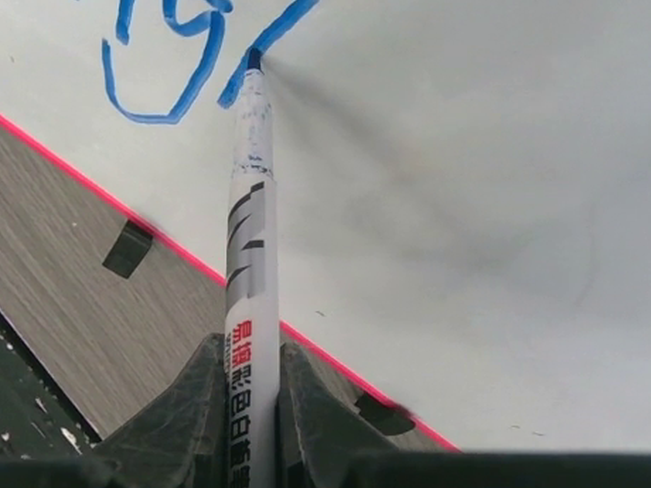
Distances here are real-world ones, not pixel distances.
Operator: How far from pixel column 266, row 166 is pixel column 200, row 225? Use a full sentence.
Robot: Measured point to point, pixel column 200, row 225 and pixel column 266, row 166 are 10.9 centimeters apart.
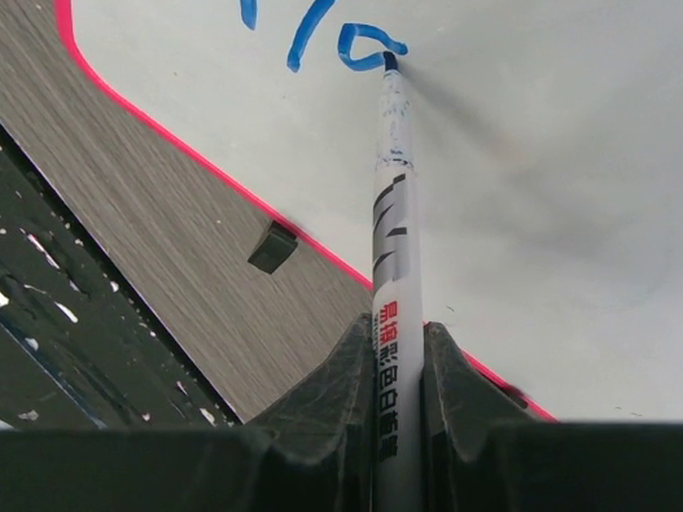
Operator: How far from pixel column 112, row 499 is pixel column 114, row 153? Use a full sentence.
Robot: Measured point to point, pixel column 114, row 153 and pixel column 112, row 499 are 26.5 centimeters apart.
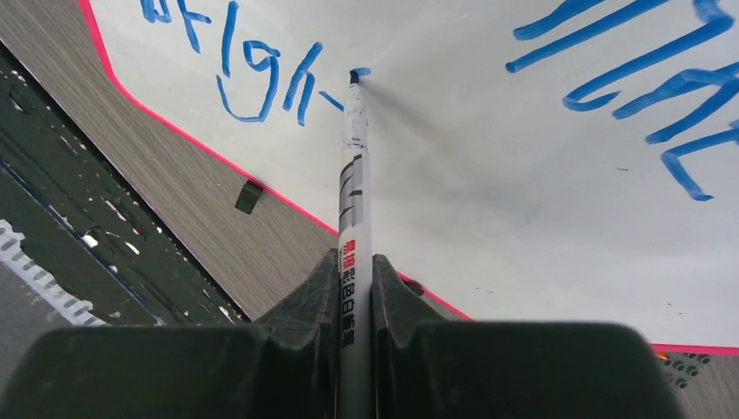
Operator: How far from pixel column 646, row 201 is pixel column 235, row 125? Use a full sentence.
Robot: Measured point to point, pixel column 235, row 125 and pixel column 646, row 201 are 19.8 centimeters apart.
